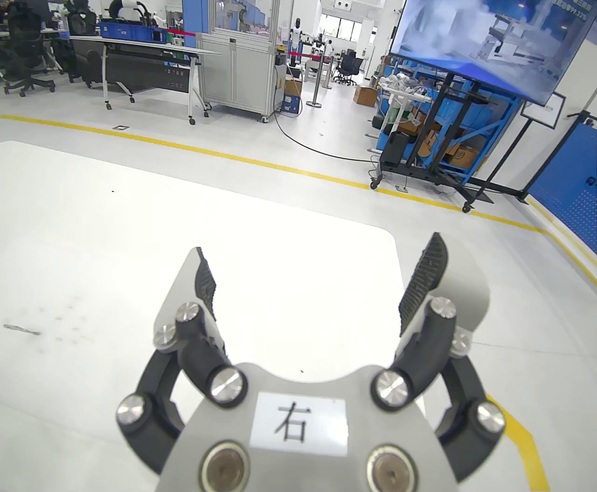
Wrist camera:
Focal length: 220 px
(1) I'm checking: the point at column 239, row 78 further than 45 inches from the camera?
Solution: Yep
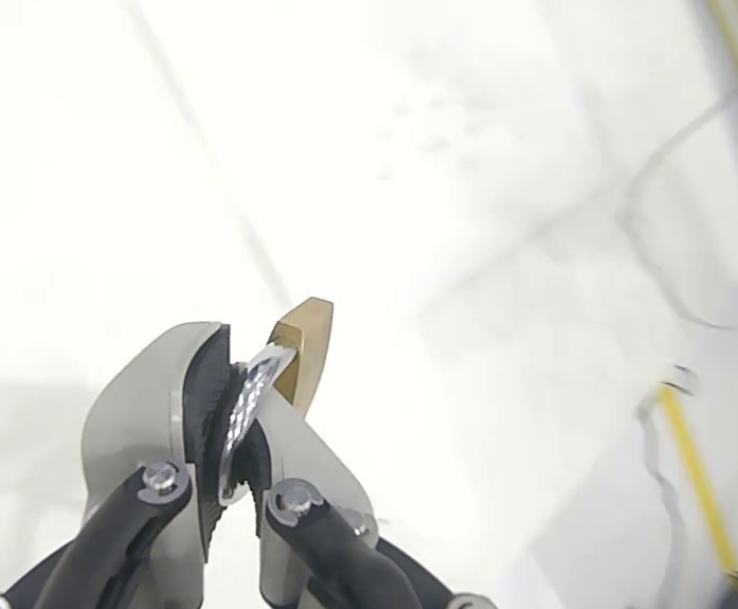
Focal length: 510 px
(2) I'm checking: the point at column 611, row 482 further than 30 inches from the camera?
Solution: Yep
